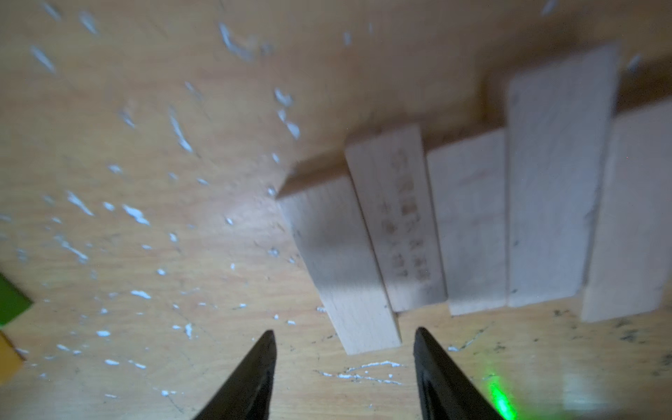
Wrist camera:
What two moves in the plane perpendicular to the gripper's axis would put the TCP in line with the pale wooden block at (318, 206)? 7 mm left; 51 mm up
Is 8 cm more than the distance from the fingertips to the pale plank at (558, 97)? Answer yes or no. no
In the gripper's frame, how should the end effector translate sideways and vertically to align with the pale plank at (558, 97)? 62 mm right; 85 mm up
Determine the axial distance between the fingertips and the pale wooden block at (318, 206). ~12 mm
